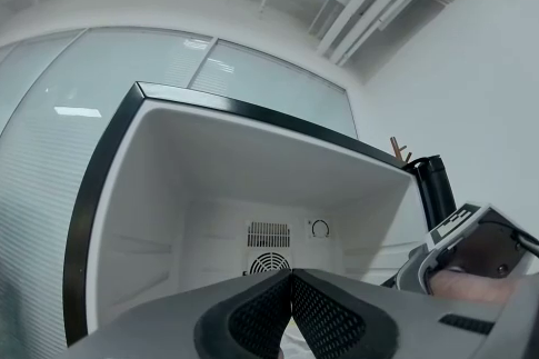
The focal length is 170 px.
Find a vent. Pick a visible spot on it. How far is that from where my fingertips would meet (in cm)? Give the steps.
Where the fingertips would meet: pixel (301, 263), depth ≈ 11.0 cm
Vent: pixel (262, 233), depth ≈ 31.1 cm
Forward = object depth − fingertip depth = 31.1 − 11.0 = 20.1 cm
Right of the fingertips ≈ -6.0 cm
Down from the fingertips ≈ 3.7 cm
Straight-line distance = √(forward² + right² + down²) = √(20.1² + (-6.0)² + 3.7²) = 21.3 cm
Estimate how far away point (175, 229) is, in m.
0.225
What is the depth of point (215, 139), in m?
0.152
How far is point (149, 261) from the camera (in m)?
0.144
